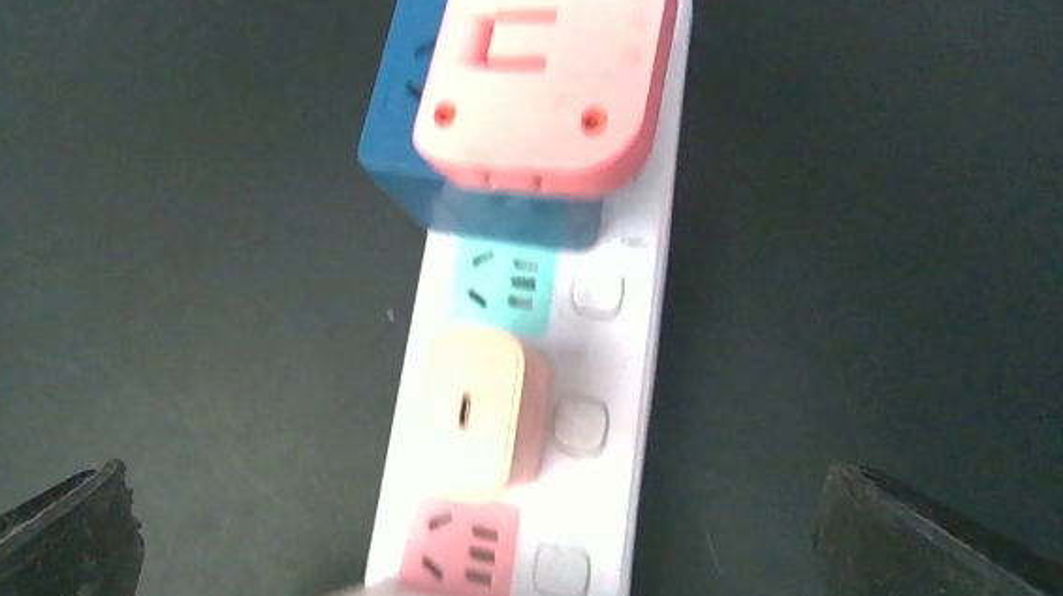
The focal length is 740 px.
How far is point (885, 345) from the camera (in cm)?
23.1
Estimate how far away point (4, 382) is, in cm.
31.8
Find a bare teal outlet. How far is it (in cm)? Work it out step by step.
Pixel: (505, 281)
Edges: (454, 282), (552, 293)
Size in pixels = √((552 - 454)² + (293 - 282)²) = 99 px
Physical size ≈ 3.2 cm
Depth = focal length × physical size / size in pixels = 740 × 3.2 / 99 = 23.9 cm
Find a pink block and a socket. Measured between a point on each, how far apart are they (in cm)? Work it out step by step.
Pink block: at (542, 96), depth ≈ 16.6 cm
Socket: at (458, 557), depth ≈ 22.1 cm
Gap across the image ≈ 12.8 cm
Depth gap = 22.1 - 16.6 = 5.5 cm
Distance = √(gap across the image² + depth gap²) = √(12.8² + 5.5²) = 13.9 cm
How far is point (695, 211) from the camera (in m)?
0.26
